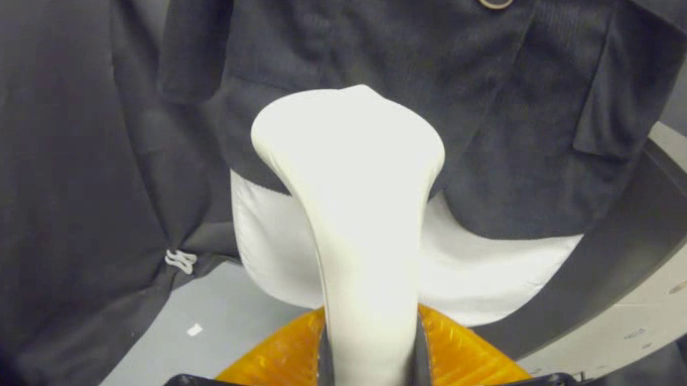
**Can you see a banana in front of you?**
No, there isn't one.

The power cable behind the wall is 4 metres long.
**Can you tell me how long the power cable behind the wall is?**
The power cable behind the wall is 4 metres long.

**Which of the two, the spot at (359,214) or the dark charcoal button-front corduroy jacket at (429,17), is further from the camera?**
dark charcoal button-front corduroy jacket

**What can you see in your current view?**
A smooth white object with a wide rounded top is between two orange gripper pads, in front of a dark garment with white fabric showing below it.

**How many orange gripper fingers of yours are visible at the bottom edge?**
Two.

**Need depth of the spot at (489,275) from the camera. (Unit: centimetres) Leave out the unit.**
27

